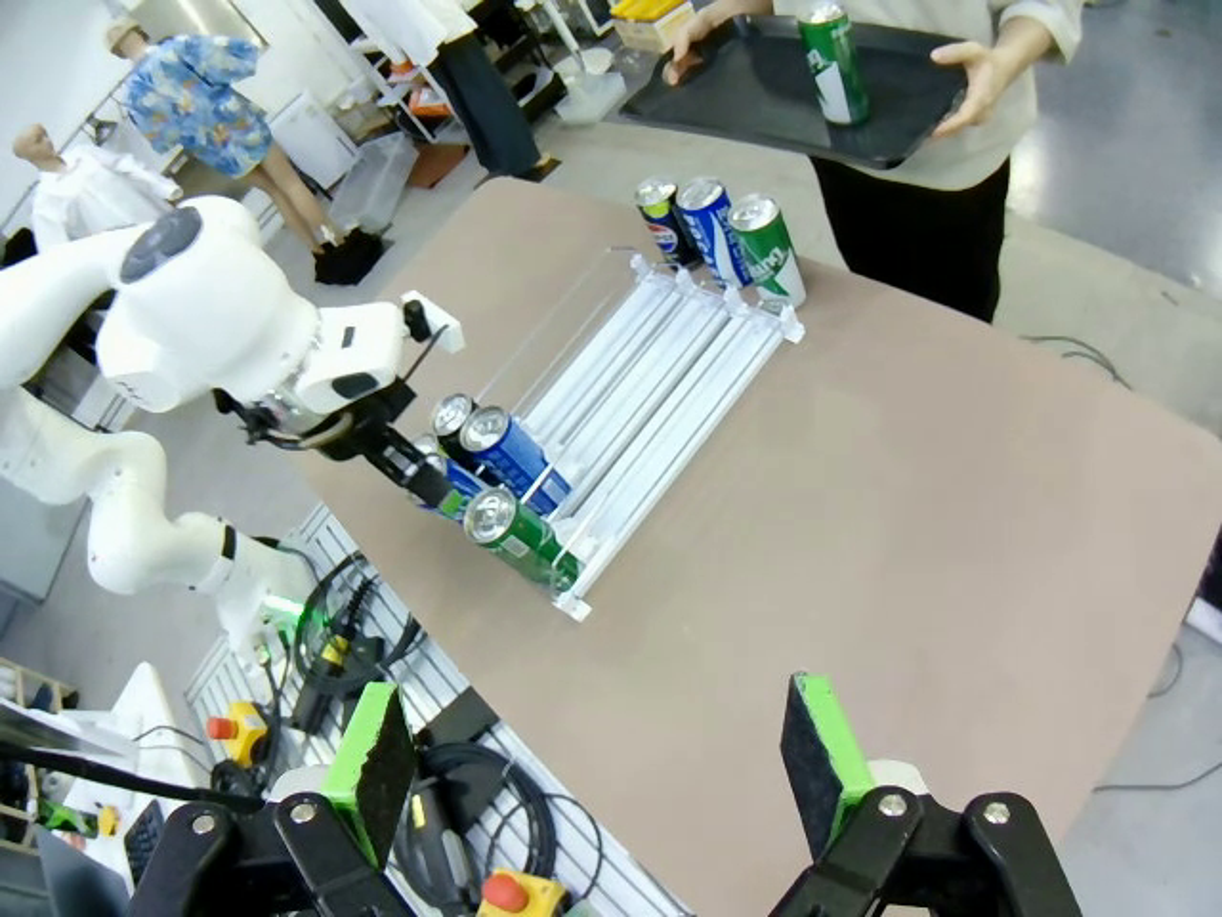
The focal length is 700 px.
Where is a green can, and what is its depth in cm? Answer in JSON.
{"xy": [499, 524], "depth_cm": 57.5}
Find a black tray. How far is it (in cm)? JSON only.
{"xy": [757, 104], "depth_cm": 69.3}
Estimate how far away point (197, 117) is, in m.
2.248
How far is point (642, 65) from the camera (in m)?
2.934
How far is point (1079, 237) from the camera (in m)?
1.542
